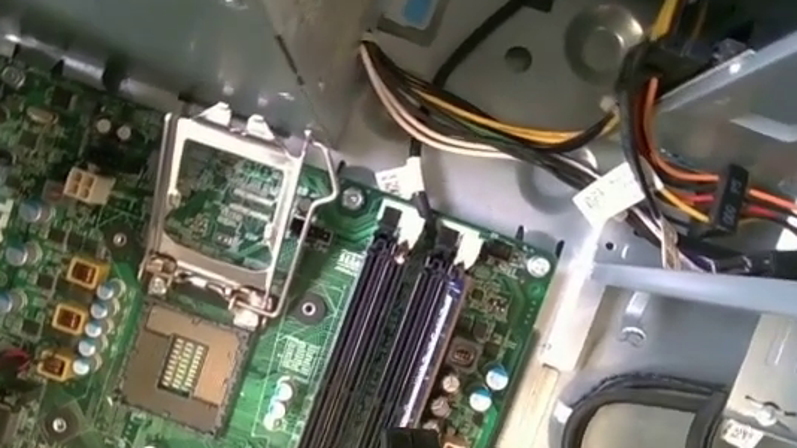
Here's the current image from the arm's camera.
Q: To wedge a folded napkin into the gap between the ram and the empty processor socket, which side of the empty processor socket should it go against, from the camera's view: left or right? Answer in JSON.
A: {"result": "right"}
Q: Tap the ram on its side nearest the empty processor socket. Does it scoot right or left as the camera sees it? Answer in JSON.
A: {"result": "right"}
